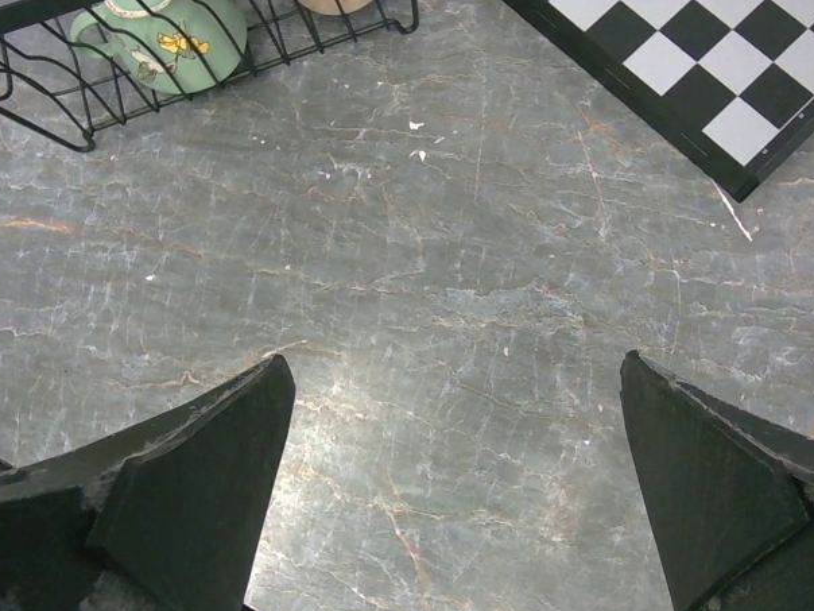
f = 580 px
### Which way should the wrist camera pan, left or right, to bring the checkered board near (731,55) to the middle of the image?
right

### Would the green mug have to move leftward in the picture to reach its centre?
no

